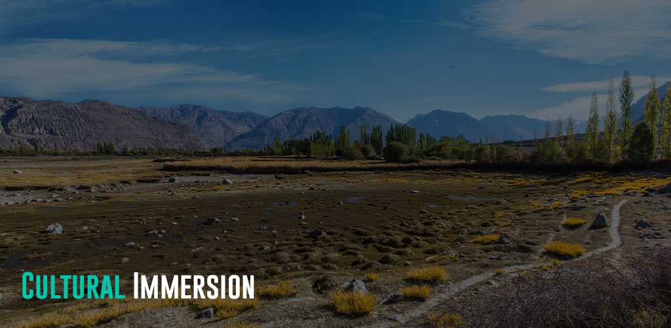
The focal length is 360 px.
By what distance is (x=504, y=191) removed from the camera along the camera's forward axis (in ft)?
141

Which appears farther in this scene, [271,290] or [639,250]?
[639,250]

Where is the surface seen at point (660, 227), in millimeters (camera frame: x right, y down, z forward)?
(15259, 2972, 16844)

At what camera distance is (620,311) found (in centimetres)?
573

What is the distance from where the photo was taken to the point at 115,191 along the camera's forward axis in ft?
154

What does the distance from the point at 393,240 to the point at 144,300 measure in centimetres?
1174

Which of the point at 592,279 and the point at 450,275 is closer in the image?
the point at 592,279

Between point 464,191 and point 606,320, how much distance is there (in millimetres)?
39432

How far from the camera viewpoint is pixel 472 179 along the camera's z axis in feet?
199

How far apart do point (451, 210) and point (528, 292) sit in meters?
23.9

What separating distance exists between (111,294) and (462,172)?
70.0 metres

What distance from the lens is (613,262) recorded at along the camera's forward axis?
11711mm

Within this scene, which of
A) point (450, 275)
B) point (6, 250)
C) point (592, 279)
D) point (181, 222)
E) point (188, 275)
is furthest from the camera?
point (181, 222)

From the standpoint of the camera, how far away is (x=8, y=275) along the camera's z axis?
14.5 meters

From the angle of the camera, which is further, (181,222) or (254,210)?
(254,210)

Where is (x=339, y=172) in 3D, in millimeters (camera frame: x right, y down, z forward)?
(898, 1727, 75562)

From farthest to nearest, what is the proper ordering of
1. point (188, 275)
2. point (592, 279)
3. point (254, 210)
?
point (254, 210) → point (188, 275) → point (592, 279)

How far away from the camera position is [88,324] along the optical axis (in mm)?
8633

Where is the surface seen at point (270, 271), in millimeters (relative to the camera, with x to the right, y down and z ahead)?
(-2575, 4257, 14156)

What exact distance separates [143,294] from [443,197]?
32.1 meters

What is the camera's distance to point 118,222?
25328mm

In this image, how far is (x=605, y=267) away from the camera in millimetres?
10633

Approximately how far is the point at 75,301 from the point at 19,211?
88.4ft
